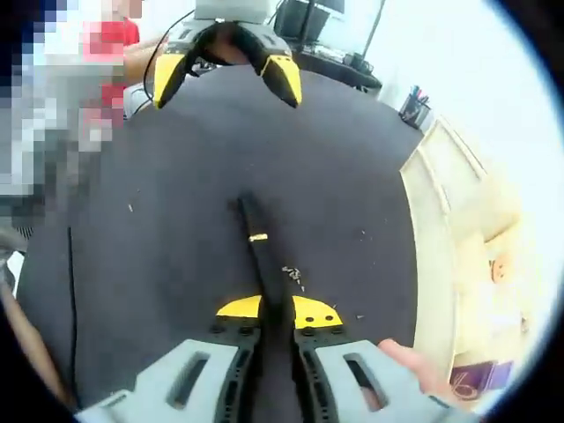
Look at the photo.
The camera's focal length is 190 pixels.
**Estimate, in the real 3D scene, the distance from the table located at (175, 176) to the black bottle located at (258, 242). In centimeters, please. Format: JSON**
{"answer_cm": 11.3}

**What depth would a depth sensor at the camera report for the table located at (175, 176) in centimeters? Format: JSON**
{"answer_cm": 16.9}

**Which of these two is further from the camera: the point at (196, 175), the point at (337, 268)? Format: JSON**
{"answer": "point at (196, 175)"}

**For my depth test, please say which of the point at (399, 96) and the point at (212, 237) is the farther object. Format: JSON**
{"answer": "point at (399, 96)"}

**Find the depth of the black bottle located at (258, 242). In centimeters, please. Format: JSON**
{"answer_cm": 14.0}

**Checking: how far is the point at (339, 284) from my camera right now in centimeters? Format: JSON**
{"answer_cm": 14.0}

